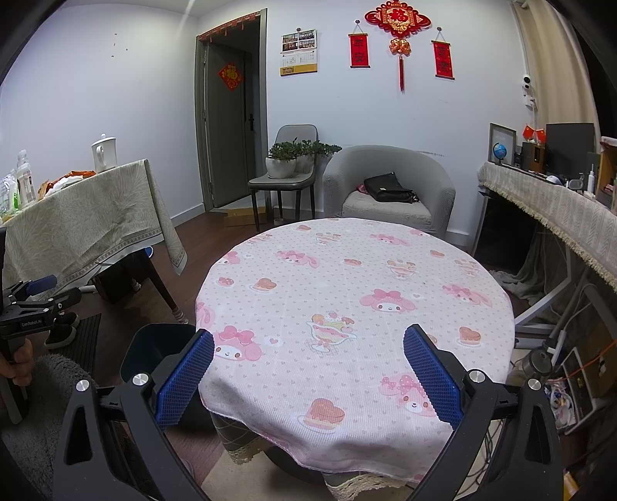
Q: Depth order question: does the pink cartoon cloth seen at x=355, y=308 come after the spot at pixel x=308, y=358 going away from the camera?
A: Yes
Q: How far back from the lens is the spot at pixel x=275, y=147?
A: 143.1 centimetres
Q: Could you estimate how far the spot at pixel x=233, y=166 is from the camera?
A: 259.6 centimetres
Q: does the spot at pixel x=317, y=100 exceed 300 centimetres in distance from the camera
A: No
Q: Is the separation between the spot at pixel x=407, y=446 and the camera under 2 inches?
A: No
